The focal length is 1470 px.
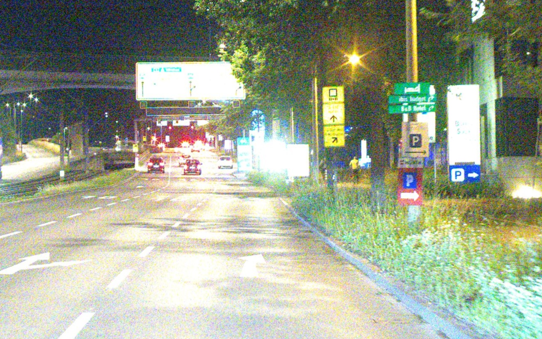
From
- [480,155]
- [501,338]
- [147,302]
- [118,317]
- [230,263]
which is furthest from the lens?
[480,155]

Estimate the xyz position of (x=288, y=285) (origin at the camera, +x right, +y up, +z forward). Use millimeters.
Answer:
(222, -1464, 18659)

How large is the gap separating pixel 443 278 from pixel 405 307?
5.02ft

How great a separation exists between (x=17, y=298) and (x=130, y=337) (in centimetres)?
372

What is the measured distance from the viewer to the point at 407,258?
20579 millimetres

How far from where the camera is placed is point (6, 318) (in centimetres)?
1450

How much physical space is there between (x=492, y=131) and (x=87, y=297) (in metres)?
58.7

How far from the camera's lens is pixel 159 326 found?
45.7 feet

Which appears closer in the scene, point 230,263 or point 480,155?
point 230,263

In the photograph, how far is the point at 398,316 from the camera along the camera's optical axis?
15.0 meters

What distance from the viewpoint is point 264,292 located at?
17.7 metres

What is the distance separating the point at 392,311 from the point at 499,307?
3.49 meters

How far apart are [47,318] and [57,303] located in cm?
141

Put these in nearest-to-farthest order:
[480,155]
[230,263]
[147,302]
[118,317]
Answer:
[118,317] → [147,302] → [230,263] → [480,155]

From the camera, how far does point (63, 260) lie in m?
23.0

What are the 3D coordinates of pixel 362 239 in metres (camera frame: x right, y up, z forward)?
(1.59, -1.20, 25.46)

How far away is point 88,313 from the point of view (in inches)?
592

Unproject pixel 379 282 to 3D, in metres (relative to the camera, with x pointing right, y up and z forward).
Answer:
(1.43, -1.47, 19.34)

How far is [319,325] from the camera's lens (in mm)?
14080

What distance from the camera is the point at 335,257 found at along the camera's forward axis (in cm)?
2447

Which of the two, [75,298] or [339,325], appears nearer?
[339,325]

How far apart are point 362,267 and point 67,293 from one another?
253 inches

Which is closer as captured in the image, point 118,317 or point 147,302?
point 118,317
